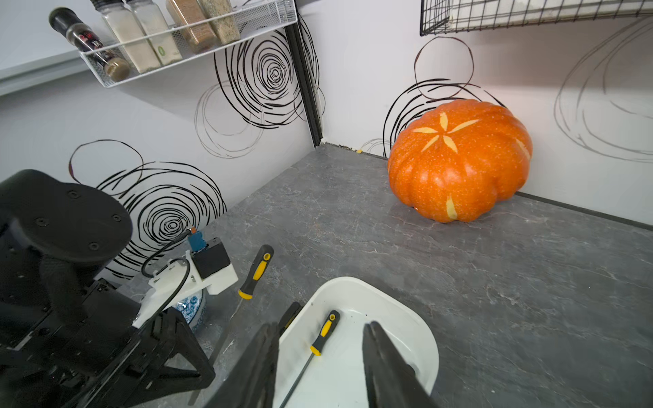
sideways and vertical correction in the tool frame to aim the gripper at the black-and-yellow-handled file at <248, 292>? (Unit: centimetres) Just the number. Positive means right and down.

(-8.6, 12.0)

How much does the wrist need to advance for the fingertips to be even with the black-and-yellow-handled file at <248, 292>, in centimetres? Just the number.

13.3

